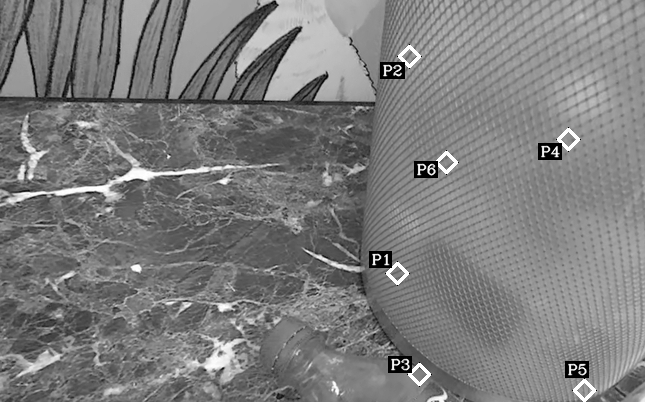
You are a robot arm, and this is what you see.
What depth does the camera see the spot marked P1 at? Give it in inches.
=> about 11.3 in
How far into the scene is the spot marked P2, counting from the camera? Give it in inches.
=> about 8.6 in
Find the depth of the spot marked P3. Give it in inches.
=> about 9.4 in
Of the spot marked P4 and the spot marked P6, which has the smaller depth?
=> the spot marked P4
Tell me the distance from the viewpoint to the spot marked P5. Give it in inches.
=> about 10.4 in
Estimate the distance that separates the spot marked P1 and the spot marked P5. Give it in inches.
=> about 5.0 in
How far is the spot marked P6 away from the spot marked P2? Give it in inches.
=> about 1.7 in
